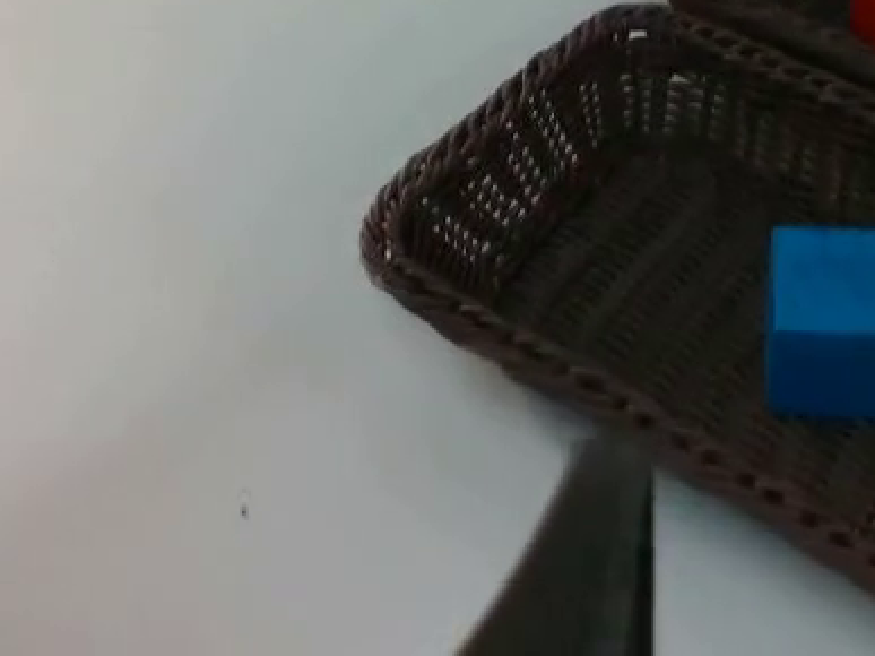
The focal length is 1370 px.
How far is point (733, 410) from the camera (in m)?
0.508
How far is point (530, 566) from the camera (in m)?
0.089
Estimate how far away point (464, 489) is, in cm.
49.9
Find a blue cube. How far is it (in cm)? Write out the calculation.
Location: (842, 340)
Edge pixels: (839, 416), (845, 228)
Size in the image = sqrt((845 - 839)^2 + (416 - 228)^2) = 188 px
Real size ≈ 6.8 cm
Depth = focal length * real size / size in the image = 1370 * 6.8 / 188 = 49.6 cm
